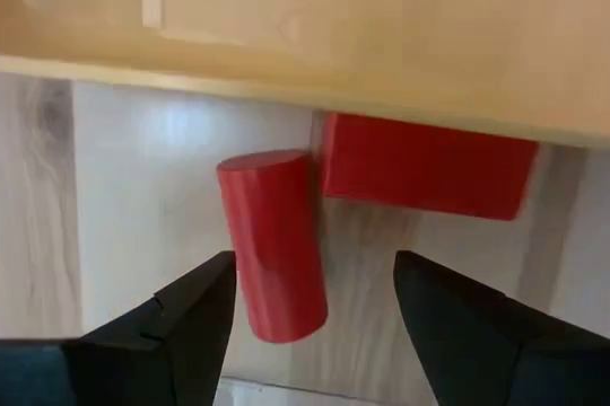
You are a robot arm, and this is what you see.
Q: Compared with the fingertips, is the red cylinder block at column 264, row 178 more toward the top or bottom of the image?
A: The red cylinder block at column 264, row 178 is nearer the top of the image than the fingertips.
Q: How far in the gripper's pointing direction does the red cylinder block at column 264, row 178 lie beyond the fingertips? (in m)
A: The forward distance from the fingertips along the gripper's axis to the red cylinder block at column 264, row 178 is 0.005 m.
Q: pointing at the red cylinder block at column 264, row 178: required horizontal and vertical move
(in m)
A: To line the gripper up with the red cylinder block at column 264, row 178, it should move 0.014 m left and 0.027 m up.
